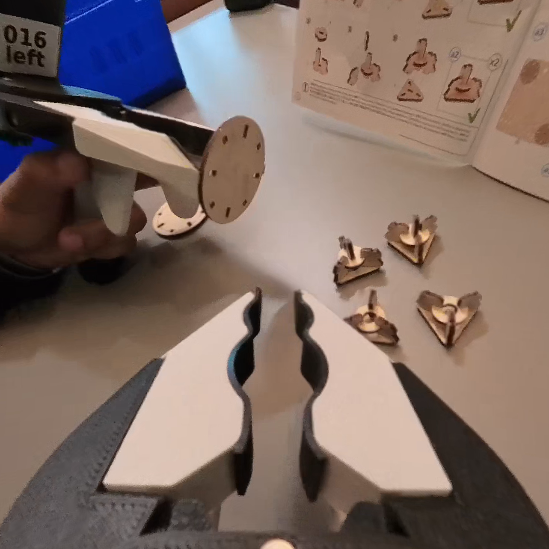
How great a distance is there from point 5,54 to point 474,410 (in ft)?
1.059

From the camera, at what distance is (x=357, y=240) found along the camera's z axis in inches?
9.58

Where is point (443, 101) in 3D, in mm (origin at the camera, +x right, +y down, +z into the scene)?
(118, -115, 258)

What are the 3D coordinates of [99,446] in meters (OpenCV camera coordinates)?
(-0.036, 0.036, 0.067)

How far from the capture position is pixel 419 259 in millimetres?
210

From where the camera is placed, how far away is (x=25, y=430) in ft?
0.685

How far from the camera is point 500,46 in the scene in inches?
8.84

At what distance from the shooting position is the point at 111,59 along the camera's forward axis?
43.4cm

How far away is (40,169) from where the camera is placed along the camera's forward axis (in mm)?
204

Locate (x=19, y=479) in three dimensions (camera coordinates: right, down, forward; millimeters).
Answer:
(-148, 121, 187)

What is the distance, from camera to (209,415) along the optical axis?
0.242 feet

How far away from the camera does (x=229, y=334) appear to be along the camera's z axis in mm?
103

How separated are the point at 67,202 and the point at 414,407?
0.250 metres

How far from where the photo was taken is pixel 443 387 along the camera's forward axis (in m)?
0.163
